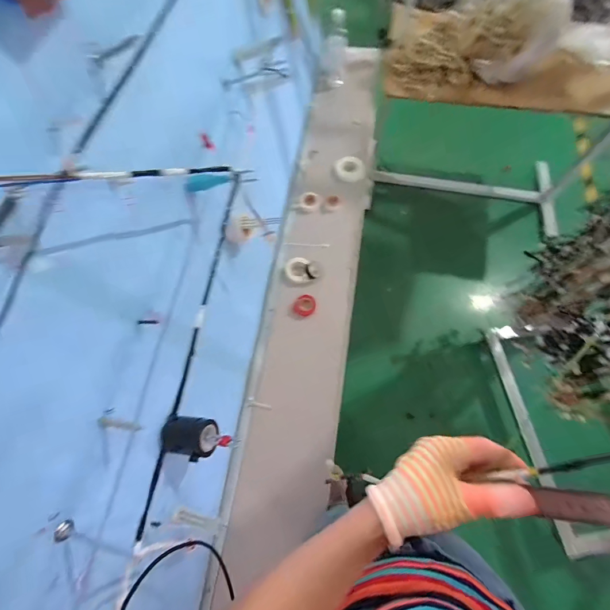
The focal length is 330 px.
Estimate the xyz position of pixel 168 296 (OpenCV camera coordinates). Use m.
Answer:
(-0.239, -0.015, 0.575)

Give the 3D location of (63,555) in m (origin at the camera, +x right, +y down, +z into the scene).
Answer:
(-0.307, 0.317, 0.416)

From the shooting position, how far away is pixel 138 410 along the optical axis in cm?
51.9

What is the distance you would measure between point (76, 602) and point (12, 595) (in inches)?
3.00

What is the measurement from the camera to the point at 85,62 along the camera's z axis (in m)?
0.44

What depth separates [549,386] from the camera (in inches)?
40.10

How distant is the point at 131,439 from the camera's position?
0.50m

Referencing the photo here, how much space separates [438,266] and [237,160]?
129.4 centimetres

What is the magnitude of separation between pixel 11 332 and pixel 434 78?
1.25 metres

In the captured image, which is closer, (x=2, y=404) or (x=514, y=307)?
(x=2, y=404)

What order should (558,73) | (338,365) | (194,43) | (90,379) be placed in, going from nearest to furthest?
(90,379), (194,43), (338,365), (558,73)

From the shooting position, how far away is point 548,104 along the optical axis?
115.2 centimetres

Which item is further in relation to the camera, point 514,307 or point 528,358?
point 514,307

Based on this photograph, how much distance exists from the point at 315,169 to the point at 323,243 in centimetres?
33.4

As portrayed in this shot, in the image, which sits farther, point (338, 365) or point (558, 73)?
point (558, 73)

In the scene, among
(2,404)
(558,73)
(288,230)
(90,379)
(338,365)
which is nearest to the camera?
(2,404)

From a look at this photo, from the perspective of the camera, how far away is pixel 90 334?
0.46m

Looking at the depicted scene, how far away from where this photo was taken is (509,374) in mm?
1274

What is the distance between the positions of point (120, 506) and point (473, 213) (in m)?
1.66

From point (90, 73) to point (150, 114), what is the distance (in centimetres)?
8.8

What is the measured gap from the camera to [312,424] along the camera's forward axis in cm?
77.0

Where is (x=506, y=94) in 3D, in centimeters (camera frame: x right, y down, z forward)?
(71.4, -74.7, 116.4)

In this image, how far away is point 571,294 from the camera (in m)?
0.96
